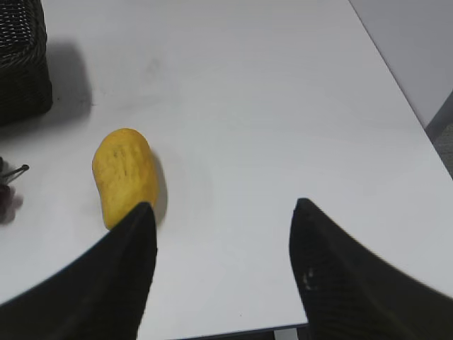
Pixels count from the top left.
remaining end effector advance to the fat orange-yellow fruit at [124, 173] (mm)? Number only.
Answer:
203
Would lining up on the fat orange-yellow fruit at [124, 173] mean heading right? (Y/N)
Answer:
N
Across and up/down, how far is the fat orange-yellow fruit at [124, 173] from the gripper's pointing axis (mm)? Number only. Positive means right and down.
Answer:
(-93, 81)
